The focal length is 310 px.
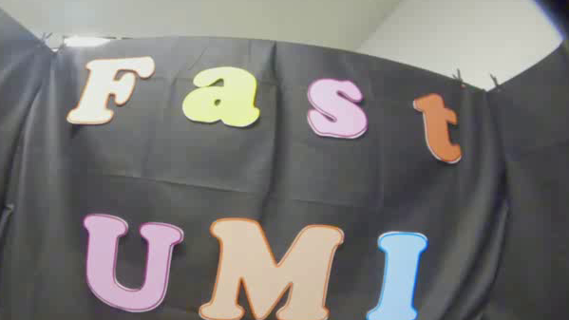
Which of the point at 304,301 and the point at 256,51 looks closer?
the point at 304,301

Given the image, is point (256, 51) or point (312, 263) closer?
point (312, 263)

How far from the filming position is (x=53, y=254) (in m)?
0.68

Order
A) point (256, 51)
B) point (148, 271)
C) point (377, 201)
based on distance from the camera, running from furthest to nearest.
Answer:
point (256, 51) > point (377, 201) > point (148, 271)

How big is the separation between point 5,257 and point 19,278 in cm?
10.0

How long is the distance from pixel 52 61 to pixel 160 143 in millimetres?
645

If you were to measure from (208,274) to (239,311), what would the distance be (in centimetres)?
13.6

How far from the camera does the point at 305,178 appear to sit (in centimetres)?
81.1

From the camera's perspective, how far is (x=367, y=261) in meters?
0.76

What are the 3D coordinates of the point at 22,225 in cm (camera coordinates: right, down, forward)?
(-78.5, 20.9, 68.0)

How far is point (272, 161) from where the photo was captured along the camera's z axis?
0.81m

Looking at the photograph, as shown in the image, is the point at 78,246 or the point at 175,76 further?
the point at 175,76

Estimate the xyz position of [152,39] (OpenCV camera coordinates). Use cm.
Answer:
(-40.7, -50.2, 95.0)

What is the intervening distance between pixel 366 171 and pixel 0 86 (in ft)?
3.77

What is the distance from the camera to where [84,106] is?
83.8 centimetres

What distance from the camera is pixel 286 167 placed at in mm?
818

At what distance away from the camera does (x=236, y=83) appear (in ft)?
2.91

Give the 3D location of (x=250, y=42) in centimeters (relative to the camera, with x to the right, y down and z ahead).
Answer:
(-7.7, -43.9, 95.5)

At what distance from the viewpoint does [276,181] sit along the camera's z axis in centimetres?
80.2

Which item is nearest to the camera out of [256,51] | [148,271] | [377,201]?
[148,271]

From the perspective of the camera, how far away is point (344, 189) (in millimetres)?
813

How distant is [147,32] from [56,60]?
0.57m

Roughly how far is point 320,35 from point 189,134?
47.91 inches
